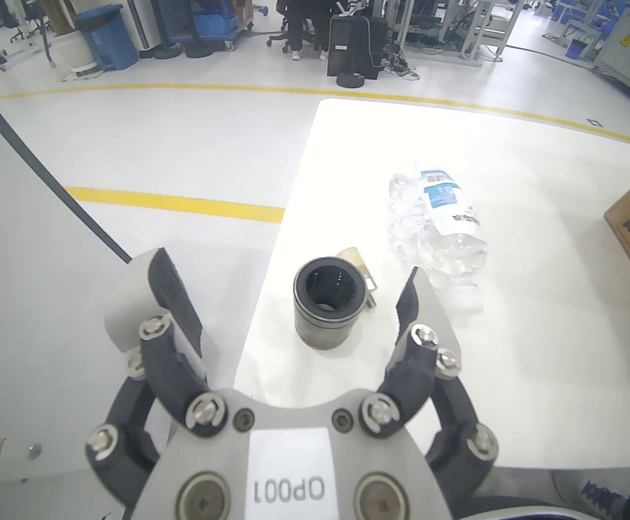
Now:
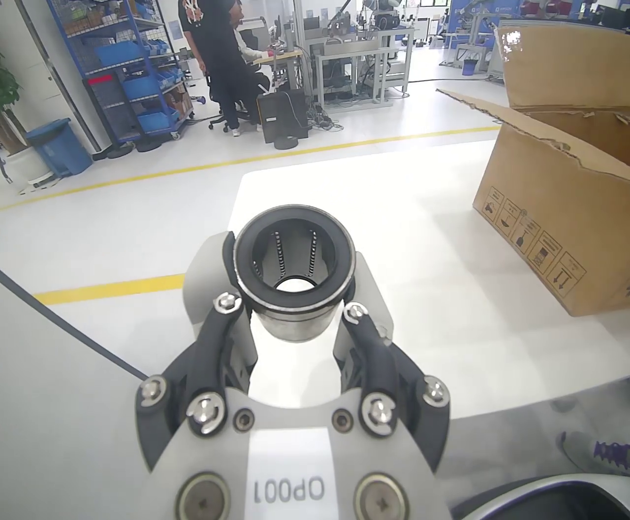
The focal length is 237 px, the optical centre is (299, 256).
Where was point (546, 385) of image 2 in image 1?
out of view
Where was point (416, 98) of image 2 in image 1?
[507, 66]
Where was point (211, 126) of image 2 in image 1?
[270, 42]
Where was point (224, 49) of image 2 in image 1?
out of view
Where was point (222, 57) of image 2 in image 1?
out of view
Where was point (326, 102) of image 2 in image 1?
[406, 43]
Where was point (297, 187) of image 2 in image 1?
[388, 131]
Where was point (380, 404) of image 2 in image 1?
on the gripper
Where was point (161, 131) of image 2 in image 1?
[215, 37]
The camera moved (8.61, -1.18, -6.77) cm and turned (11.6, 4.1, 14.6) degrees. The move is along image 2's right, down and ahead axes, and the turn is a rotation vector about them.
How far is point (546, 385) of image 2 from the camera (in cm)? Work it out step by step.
Same point in image 1: out of view, so can't triangulate
Depth by eye ≈ 20.7 cm
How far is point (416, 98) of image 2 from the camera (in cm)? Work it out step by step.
Same point in image 1: (507, 66)
Lens distortion: too large to triangulate
Depth by eye ≈ 332.2 cm
